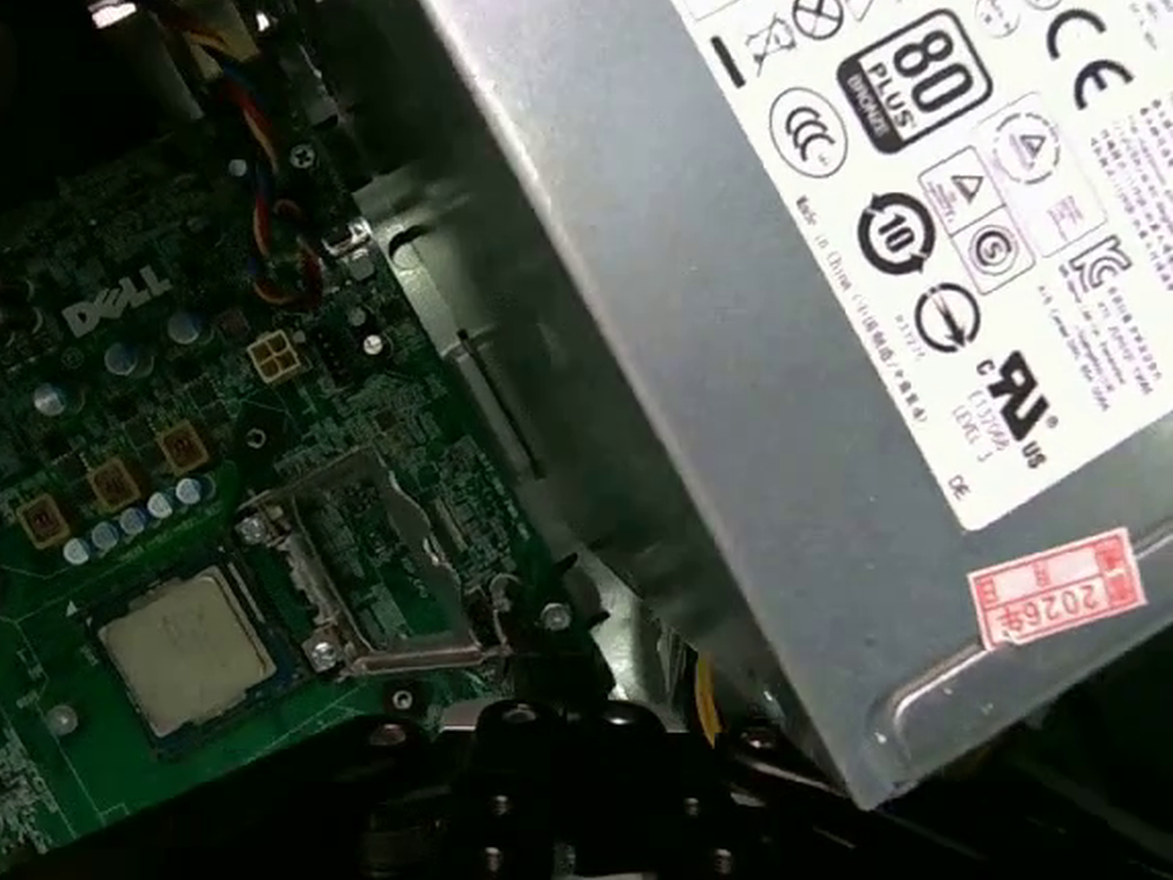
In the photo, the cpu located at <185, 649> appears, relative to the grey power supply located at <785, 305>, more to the left.
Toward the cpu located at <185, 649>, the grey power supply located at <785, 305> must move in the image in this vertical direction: down.
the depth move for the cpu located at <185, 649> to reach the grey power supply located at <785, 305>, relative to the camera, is closer
